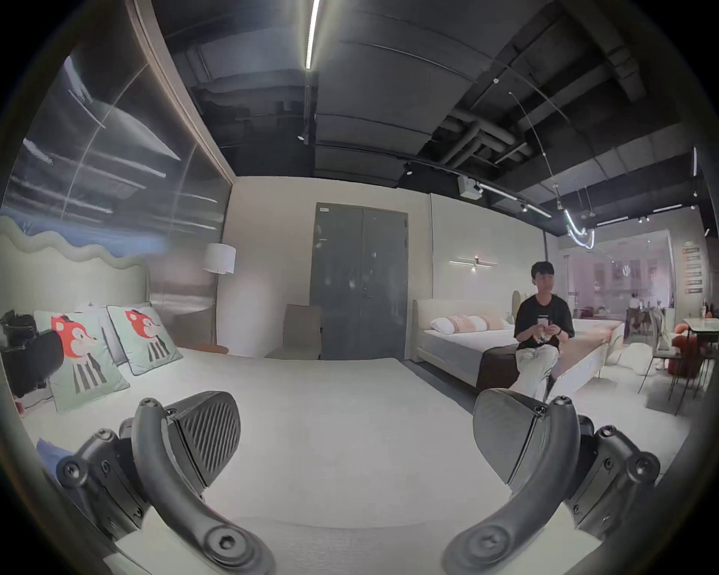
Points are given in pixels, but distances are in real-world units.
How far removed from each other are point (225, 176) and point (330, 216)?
1727mm

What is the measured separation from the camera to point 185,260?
1773mm

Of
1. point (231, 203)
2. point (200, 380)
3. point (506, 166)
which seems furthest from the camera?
point (506, 166)

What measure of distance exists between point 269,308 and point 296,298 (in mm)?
400

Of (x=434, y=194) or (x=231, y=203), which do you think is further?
(x=434, y=194)

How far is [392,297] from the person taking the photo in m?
3.12

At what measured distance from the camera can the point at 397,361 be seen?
1.38 meters

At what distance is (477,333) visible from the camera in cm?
252.7

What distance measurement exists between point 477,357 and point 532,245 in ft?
13.18

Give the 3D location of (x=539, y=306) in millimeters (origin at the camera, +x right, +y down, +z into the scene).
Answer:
(1331, 131, 1211)

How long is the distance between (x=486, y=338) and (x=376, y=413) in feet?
6.76

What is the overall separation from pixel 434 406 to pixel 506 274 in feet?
12.92

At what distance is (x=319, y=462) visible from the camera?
0.42 meters

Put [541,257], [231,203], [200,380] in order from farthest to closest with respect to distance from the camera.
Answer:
[541,257] → [231,203] → [200,380]

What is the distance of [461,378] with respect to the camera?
73.27 inches

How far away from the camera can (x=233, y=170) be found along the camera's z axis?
2716 millimetres

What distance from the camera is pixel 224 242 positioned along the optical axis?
264.3 centimetres

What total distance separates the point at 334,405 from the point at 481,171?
4.78 metres

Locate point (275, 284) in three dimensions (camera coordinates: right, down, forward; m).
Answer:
(-1.147, -0.056, 2.773)

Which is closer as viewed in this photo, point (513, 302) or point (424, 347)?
point (424, 347)

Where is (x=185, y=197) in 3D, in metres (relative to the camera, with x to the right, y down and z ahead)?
(-1.806, -0.950, 1.581)

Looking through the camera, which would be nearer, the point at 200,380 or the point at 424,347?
the point at 200,380

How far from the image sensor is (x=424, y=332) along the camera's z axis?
9.418 feet
